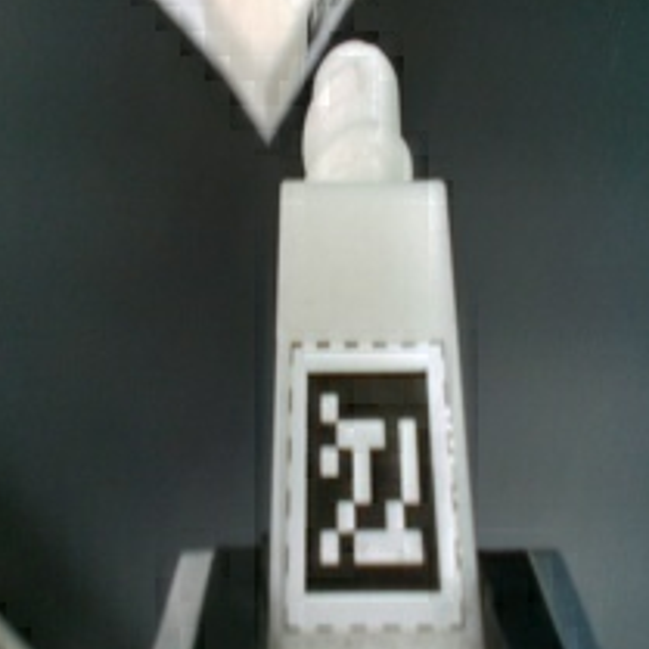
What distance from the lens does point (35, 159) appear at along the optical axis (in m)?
0.18

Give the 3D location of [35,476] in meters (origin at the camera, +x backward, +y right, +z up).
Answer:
(-0.167, -0.096, -0.029)

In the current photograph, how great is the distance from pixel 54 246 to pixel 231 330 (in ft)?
0.21

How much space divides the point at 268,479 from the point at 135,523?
4.5cm

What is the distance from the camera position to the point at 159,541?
0.17 metres

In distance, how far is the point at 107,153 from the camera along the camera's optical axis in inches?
7.08

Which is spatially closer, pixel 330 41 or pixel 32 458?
pixel 32 458

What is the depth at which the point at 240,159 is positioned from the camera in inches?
7.19

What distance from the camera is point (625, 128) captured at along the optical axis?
7.75 inches

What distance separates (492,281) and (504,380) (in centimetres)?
2.2

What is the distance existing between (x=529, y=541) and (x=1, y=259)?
19.5 cm

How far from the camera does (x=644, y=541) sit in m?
0.18

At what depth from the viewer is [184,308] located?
175mm

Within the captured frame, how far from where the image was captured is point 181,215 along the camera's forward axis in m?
0.18

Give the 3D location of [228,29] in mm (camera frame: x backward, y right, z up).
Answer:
(-178, -35, 60)

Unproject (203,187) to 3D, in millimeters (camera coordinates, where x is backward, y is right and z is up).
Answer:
(-181, -44, 28)

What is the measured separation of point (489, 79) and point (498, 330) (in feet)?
0.19

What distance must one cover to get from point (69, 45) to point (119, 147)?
0.03 meters

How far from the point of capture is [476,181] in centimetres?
18.9
